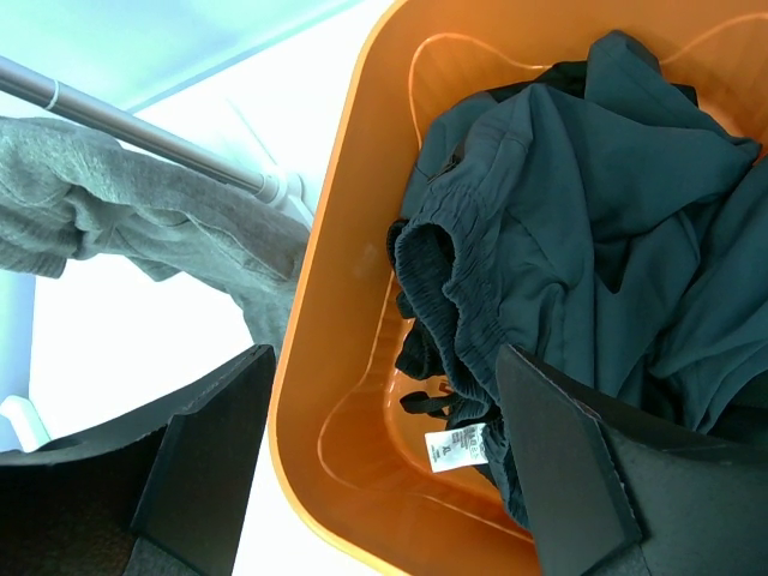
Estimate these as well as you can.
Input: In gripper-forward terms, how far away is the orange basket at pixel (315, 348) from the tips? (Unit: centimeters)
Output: Roughly 10.8 cm
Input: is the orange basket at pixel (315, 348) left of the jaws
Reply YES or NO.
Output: YES
